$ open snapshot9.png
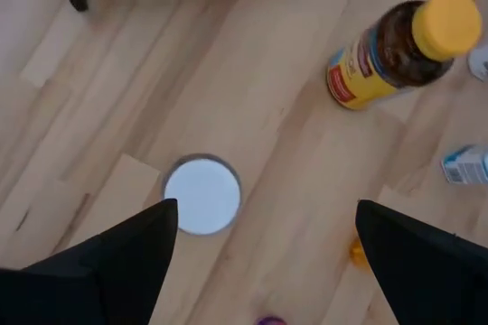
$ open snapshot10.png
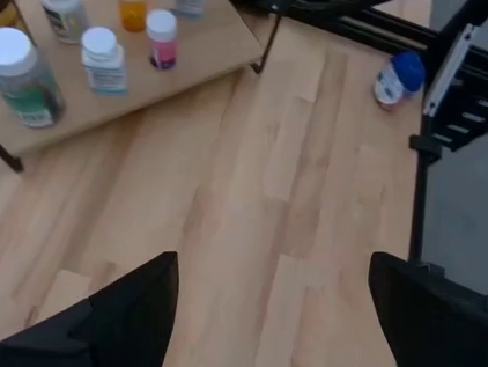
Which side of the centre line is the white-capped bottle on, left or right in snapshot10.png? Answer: Left.
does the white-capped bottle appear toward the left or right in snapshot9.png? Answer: Right.
